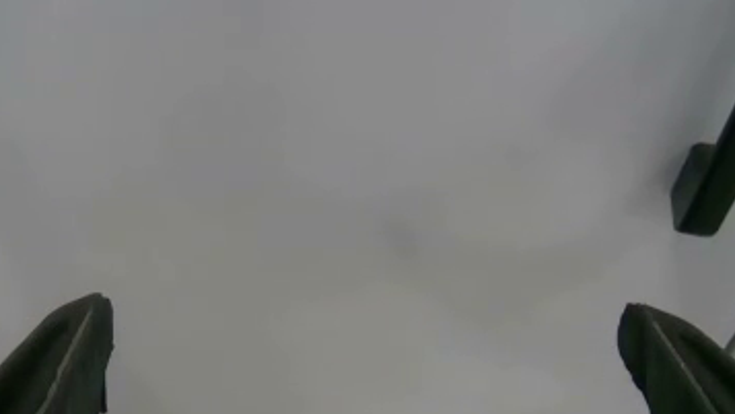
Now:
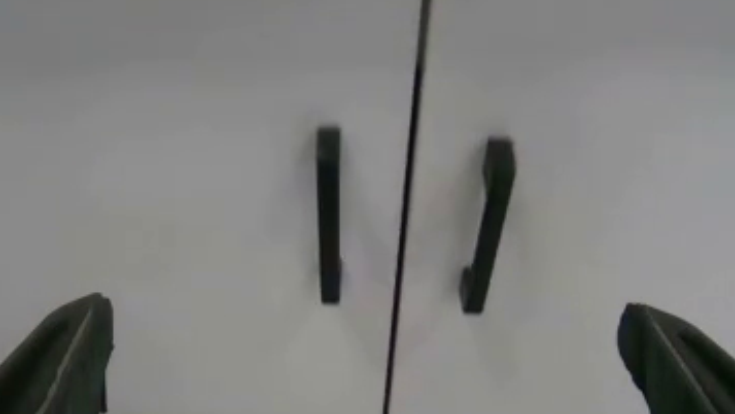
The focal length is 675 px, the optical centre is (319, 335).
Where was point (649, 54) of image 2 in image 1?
out of view
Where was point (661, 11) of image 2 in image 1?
out of view
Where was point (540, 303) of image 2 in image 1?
out of view
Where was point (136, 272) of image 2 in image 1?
[316, 133]
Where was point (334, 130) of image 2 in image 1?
out of view
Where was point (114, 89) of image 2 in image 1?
out of view
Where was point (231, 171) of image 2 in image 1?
out of view
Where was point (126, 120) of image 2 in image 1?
out of view
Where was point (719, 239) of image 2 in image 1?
out of view
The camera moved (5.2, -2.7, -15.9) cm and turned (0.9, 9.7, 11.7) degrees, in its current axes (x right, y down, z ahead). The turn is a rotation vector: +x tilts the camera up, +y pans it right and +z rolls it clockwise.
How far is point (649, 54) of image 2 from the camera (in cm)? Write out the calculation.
In image 1: out of view, so can't triangulate
Estimated depth ≈ 28.7 cm
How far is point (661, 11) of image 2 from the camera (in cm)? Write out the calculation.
In image 1: out of view, so can't triangulate
Estimated depth ≈ 27.3 cm
